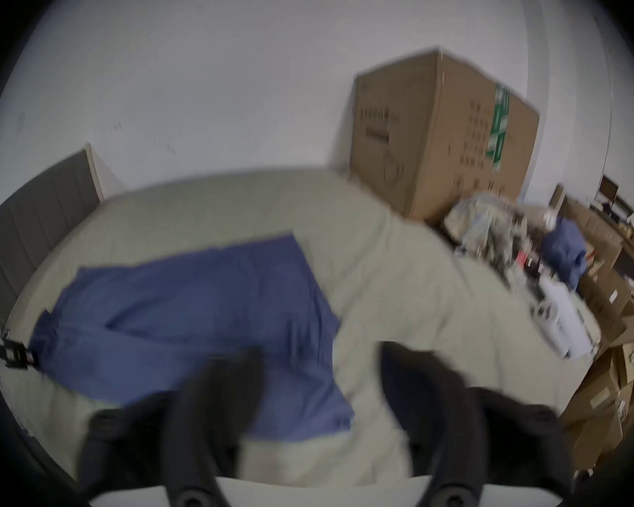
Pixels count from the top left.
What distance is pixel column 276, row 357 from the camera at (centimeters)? It's 24.1 centimeters away.
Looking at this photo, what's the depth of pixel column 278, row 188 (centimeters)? It's roughly 71.8 centimeters from the lens.
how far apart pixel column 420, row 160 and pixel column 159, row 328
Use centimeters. Around 65.4 centimeters.
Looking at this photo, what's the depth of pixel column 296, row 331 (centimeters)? I'd say 27.4 centimeters.
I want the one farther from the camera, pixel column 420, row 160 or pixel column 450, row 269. It's pixel column 420, row 160.
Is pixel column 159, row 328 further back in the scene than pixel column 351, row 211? No.
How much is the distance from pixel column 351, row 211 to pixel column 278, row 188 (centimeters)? ~29.4 centimeters
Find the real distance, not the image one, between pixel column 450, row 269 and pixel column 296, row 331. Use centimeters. roughly 34.4 centimeters
